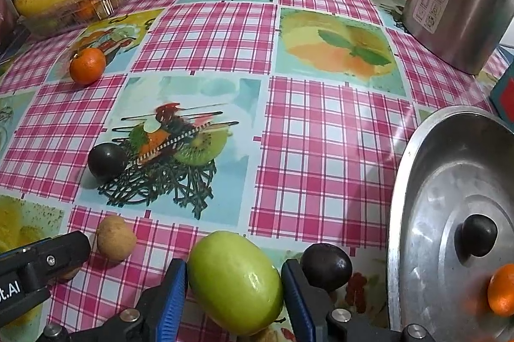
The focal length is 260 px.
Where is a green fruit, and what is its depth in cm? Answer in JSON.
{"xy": [234, 280], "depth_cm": 10.5}
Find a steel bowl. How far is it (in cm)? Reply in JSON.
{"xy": [439, 181], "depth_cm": 14.4}
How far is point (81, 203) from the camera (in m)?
0.16
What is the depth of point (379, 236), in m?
0.14
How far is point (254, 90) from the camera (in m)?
0.18
